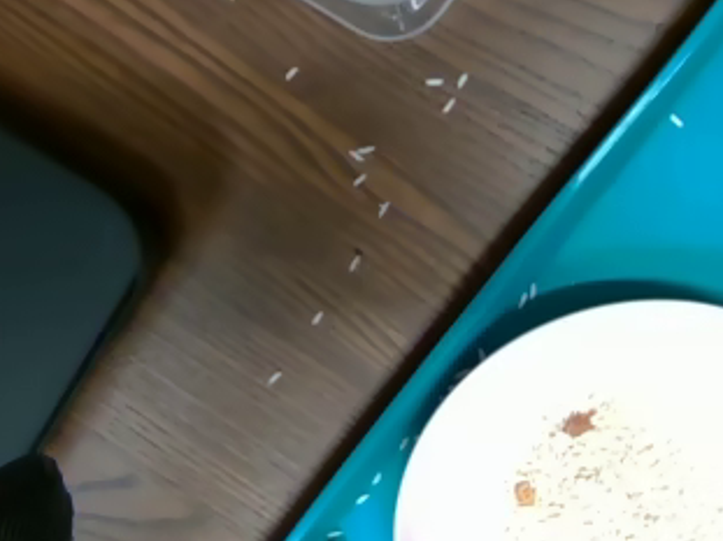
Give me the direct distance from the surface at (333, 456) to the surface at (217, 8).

Roughly 17.5 cm in a straight line.

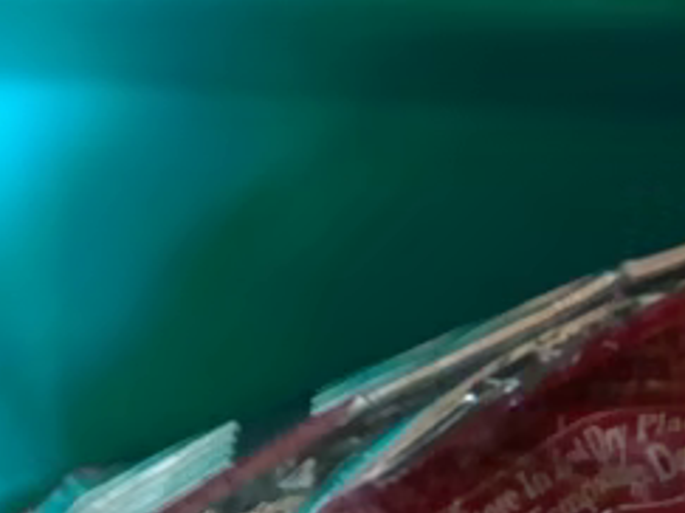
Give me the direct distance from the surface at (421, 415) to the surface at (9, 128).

Roughly 4.9 cm in a straight line.

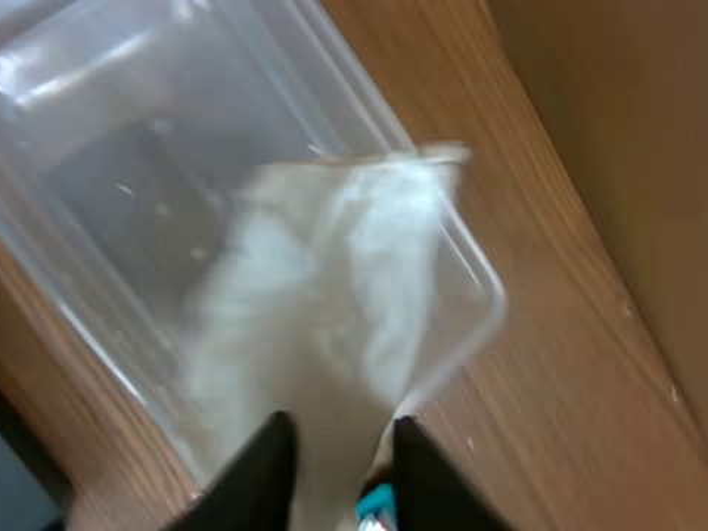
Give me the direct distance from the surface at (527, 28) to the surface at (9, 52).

Roughly 36.1 cm in a straight line.

